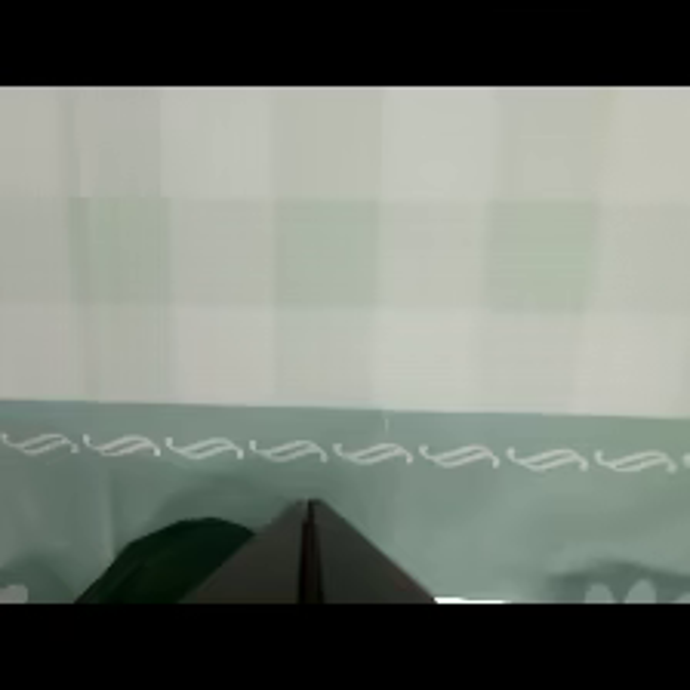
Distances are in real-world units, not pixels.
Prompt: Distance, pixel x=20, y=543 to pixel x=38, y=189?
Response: I get 164 mm.

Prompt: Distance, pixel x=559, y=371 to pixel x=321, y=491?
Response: I get 115 mm.

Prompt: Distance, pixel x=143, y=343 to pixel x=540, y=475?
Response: I get 184 mm.

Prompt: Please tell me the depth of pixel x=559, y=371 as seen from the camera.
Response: 299 mm, roughly.

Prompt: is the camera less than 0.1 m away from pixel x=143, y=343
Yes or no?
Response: No.

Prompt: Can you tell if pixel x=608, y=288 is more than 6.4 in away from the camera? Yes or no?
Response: Yes.

